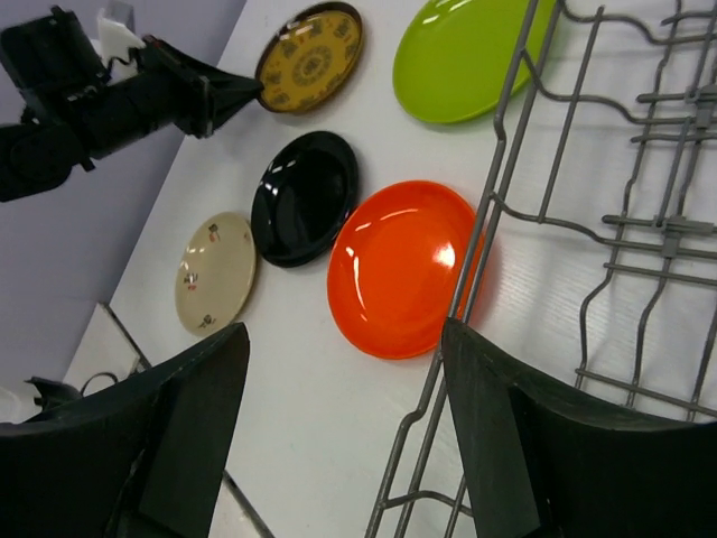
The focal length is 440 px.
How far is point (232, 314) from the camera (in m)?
0.492
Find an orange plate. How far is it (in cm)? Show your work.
Position in the image: (399, 249)
Edge pixels: (368, 352), (420, 181)
Size in pixels = sqrt((420 - 368)^2 + (352 - 181)^2) = 179 px
Real size: about 14.9 cm
Depth = focal length * real size / size in pixels = 440 * 14.9 / 179 = 36.6 cm
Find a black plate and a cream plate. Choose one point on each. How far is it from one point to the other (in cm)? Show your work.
Black plate: pixel (307, 193), depth: about 46.8 cm
Cream plate: pixel (215, 275), depth: about 53.7 cm
Gap across the image: about 14.8 cm
Depth gap = 53.7 - 46.8 = 6.9 cm
Total distance = sqrt(gap across the image^2 + depth gap^2) = sqrt(14.8^2 + 6.9^2) = 16.3 cm
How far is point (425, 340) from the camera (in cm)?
33.9
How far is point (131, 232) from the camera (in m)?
0.715
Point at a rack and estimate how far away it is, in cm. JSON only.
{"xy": [678, 120], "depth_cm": 27.5}
